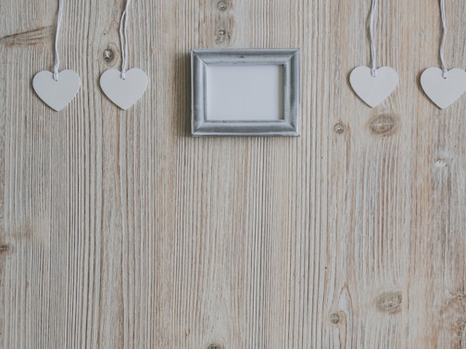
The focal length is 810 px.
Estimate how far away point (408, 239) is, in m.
0.871
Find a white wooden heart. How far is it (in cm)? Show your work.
Pixel: (373, 83)
Opposite edges: (350, 84), (397, 83)
Span in pixels = √((397 - 350)² + (84 - 83)²) = 47 px
Actual span ≈ 5.0 cm
Depth = focal length × actual span / span in pixels = 810 × 5.0 / 47 = 86.2 cm
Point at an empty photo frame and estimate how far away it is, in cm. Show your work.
Pixel: (245, 92)
Opposite edges: (191, 93), (299, 92)
Span in pixels = √((299 - 191)² + (93 - 92)²) = 108 px
Actual span ≈ 11.4 cm
Depth = focal length × actual span / span in pixels = 810 × 11.4 / 108 = 85.5 cm
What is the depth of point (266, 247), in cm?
87.4
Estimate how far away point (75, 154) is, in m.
0.878
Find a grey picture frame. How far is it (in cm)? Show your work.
Pixel: (245, 60)
Opposite edges: (191, 92), (299, 92)
Span in pixels = 299 - 191 = 108 px
Actual span ≈ 11.4 cm
Depth = focal length × actual span / span in pixels = 810 × 11.4 / 108 = 85.5 cm
